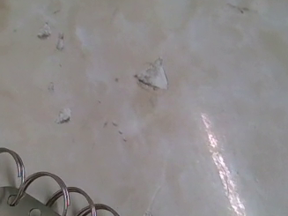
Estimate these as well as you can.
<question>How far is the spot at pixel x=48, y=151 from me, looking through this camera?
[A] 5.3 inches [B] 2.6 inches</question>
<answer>A</answer>
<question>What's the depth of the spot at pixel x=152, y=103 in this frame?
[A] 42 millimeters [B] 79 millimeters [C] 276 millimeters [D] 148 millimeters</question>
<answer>D</answer>
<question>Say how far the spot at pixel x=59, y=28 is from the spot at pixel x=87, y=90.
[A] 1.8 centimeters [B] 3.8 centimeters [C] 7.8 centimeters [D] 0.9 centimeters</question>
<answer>B</answer>
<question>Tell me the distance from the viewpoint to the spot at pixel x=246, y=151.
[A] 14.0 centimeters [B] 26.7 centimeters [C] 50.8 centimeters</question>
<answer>A</answer>
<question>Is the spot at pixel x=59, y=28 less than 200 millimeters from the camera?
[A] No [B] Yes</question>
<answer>B</answer>
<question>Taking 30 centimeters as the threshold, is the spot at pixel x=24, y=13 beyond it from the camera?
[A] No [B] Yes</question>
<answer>A</answer>
